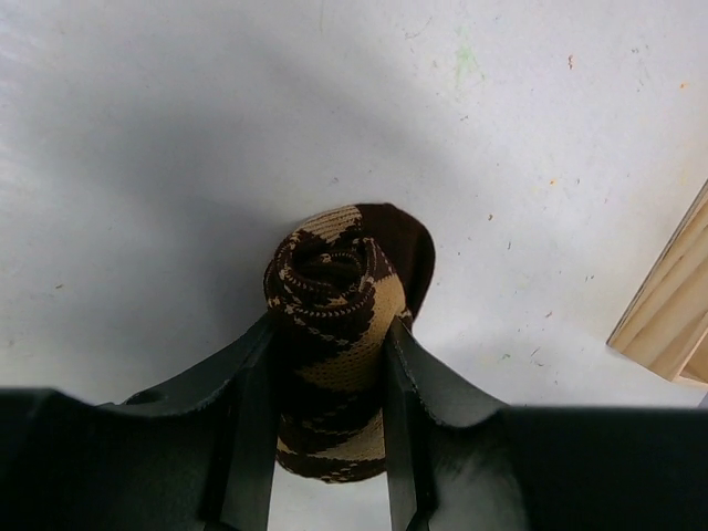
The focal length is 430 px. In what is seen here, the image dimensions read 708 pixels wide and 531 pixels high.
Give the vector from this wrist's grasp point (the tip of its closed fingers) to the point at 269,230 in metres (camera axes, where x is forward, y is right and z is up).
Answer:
(-0.001, -0.022, 0.031)

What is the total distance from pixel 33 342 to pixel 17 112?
64 mm

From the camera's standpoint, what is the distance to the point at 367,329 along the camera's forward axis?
0.12m

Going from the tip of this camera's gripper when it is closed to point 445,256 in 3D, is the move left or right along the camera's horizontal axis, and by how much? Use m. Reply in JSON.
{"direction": "right", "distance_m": 0.049}

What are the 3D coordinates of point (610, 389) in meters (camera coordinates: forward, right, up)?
(0.382, 0.230, -0.108)

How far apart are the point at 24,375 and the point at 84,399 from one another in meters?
0.02

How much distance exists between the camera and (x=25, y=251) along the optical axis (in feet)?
0.37

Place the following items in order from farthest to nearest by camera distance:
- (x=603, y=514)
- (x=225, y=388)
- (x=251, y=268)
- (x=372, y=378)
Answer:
(x=251, y=268) → (x=372, y=378) → (x=225, y=388) → (x=603, y=514)

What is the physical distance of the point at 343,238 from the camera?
0.499 ft

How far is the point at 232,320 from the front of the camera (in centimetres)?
15.5

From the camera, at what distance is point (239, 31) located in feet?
0.39

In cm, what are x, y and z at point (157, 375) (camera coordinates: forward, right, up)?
(14.9, -6.7, -3.7)

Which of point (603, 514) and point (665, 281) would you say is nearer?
point (603, 514)

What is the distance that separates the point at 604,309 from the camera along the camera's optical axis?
1.018 feet

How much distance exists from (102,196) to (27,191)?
17mm

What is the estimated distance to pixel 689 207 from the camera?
314 mm

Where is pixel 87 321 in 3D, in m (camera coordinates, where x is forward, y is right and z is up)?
(0.129, -0.080, -0.016)

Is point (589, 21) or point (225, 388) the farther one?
point (589, 21)

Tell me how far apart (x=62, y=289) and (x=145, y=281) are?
22mm

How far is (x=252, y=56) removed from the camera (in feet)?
0.40

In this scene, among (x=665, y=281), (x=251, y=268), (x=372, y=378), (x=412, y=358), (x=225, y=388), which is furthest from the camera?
(x=665, y=281)

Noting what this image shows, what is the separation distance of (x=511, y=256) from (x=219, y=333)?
152mm

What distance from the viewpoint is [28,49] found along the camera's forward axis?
0.10 meters

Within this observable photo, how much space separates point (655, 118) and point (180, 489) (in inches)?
11.53

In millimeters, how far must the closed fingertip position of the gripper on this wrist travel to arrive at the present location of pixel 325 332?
31

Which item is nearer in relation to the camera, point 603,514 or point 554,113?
point 603,514

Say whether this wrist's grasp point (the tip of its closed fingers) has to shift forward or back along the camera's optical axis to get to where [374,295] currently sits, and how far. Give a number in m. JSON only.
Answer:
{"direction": "back", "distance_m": 0.025}
